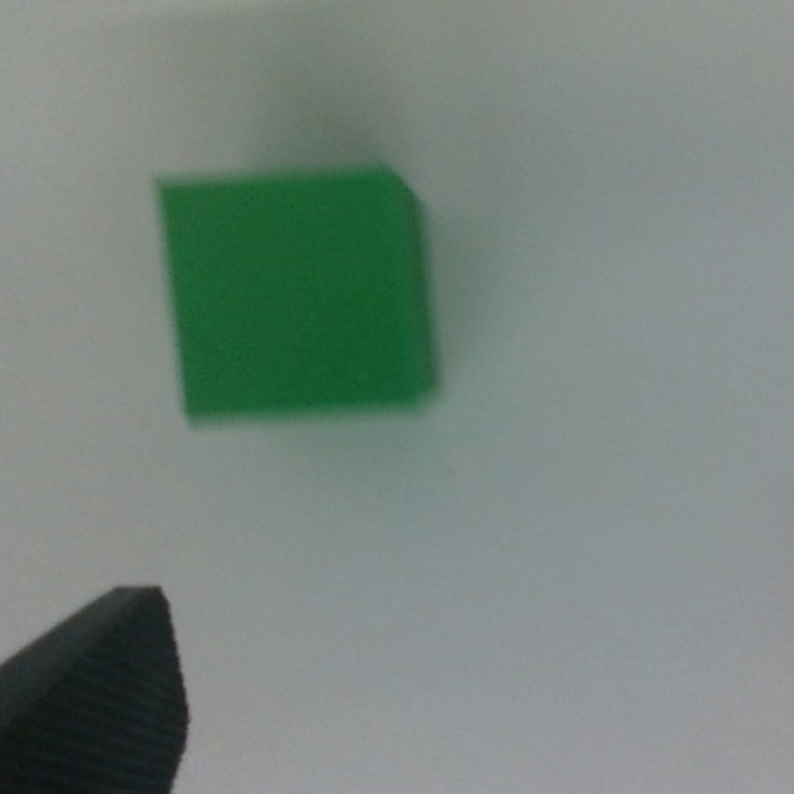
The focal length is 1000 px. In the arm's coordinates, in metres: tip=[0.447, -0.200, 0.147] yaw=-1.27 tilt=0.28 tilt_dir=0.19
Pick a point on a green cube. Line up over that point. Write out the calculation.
Green cube: at (292, 245)
Going straight down, the gripper lands at: (525, 473)
Error right in the image ≈ -0.046 m
Error up in the image ≈ 0.056 m
Image right, in the arm's axes = (cos(yaw), sin(yaw)) = (cos(-1.27), sin(-1.27)) = (0.296, -0.955)
Image up, in the arm's axes = (-sin(yaw), cos(yaw)) = (0.955, 0.296)
Move = error right · image right + error up · image up = -0.046 · (0.296, -0.955) + 0.056 · (0.955, 0.296) = (0.040, 0.061) m
Goal = tip + move = (0.447, -0.200) + (0.040, 0.061) = (0.487, -0.139) m
Distance to move = √(0.040² + 0.061²) = 0.073 m
Lined up to begin with (within 0.02 m)? 0.073 ≥ 0.02, so no
